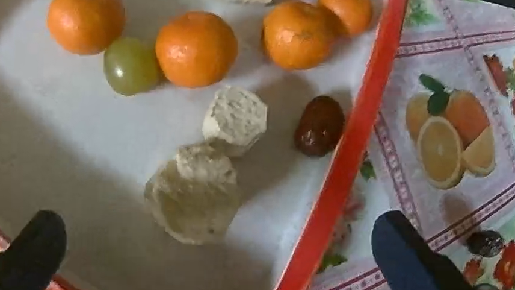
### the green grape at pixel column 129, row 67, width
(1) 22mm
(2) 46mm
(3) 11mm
1

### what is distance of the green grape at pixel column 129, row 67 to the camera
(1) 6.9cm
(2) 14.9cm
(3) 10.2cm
2

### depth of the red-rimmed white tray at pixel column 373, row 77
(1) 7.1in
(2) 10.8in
1

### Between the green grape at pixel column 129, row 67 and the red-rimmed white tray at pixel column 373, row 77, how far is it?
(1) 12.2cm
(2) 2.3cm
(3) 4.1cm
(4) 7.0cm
1

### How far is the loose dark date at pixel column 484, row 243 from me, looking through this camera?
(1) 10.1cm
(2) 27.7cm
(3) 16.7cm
3

